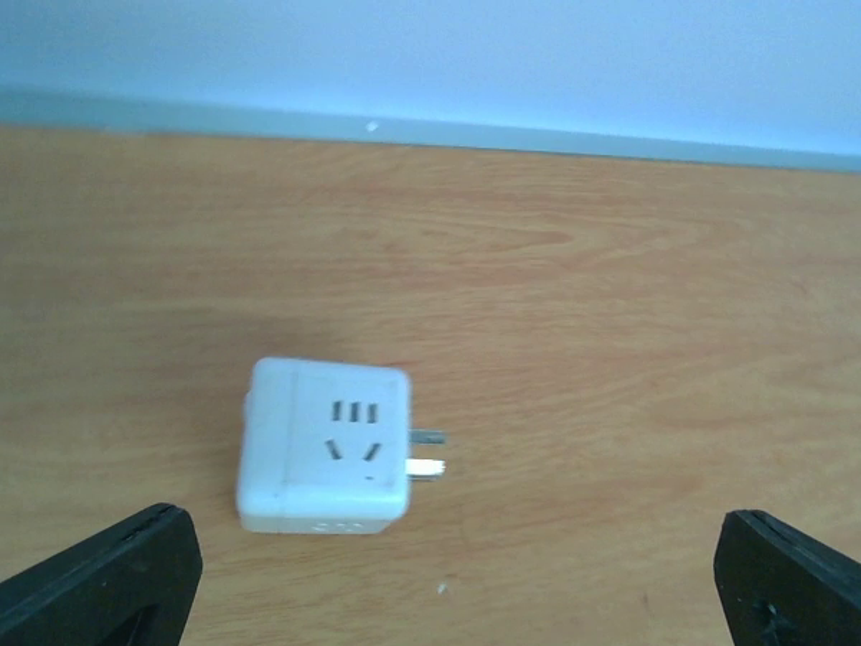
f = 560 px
Q: Looking at the image, how far left or right of the fingertips is the white adapter in cm? Answer in JSON. Use signs: + is right.
A: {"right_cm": -4.6}
Q: What's the range from the camera to the white adapter in cm? Answer in JSON.
A: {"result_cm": 19.1}
